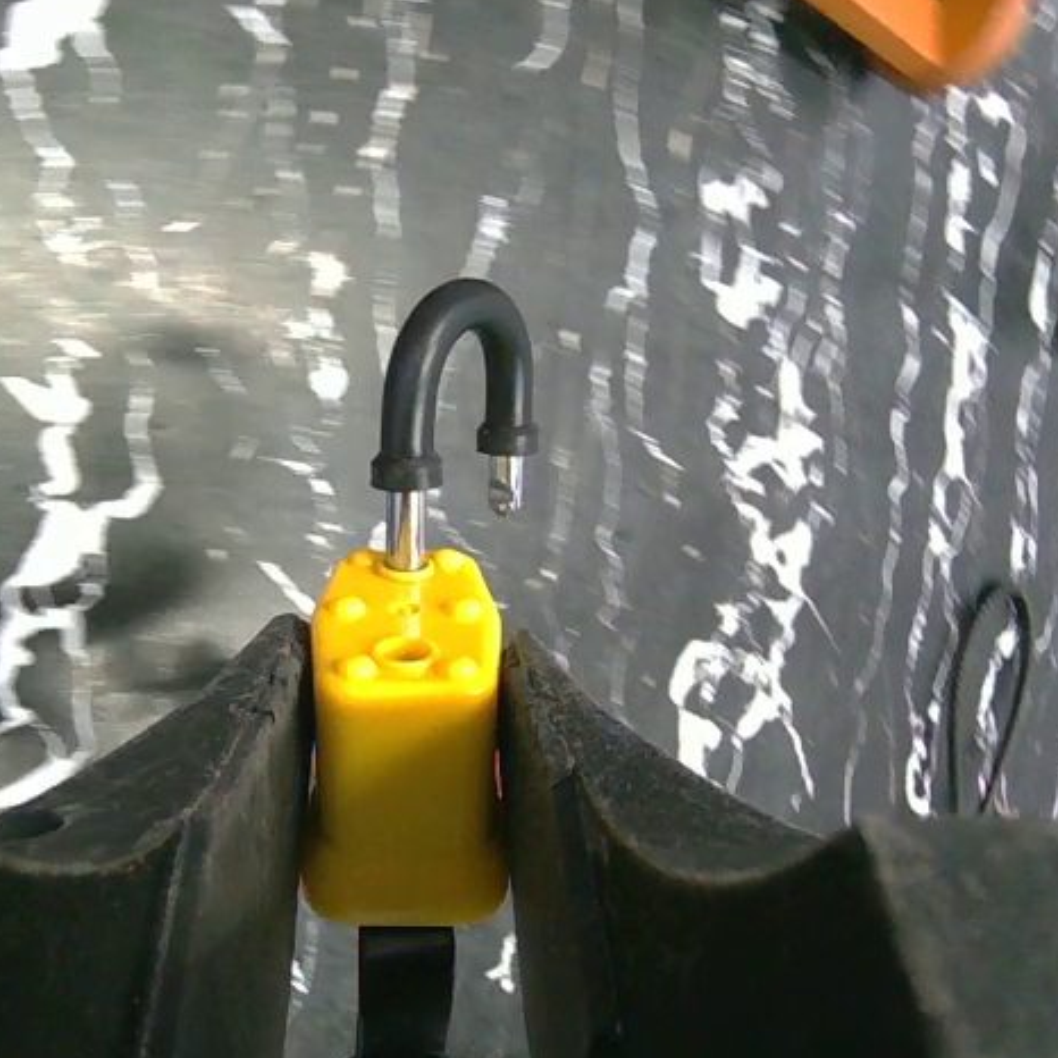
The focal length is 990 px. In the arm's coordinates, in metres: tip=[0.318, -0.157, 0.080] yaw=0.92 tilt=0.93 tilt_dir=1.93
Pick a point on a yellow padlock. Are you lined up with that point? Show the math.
Yellow padlock: pixel (407, 636)
Where the gripper would land if lowered straight down: (226, 584)
Error right in the picture ≈ -0.010 m (measured in the arm's xy plane; from this camera angle, the point appears right of the landing spot)
Error up in the picture ≈ 0.007 m (measured in the arm's xy plane; from this camera angle, the point appears below the landing spot)
Picture right, in the arm's axes = (cos(yaw), sin(yaw)) = (cos(0.92), sin(0.92)) = (0.606, 0.796)
Picture up, in the arm's axes = (-sin(yaw), cos(yaw)) = (-0.796, 0.606)
Move = error right × picture right + error up × picture up = -0.010 × (0.606, 0.796) + 0.007 × (-0.796, 0.606) = (-0.012, -0.004) m
New position = tip + move = (0.318, -0.157) + (-0.012, -0.004) = (0.306, -0.161) m
Distance to move = √((-0.012)² + (-0.004)²) = 0.013 m
Lined up (within 0.02 m)? 0.013 < 0.02, so yes
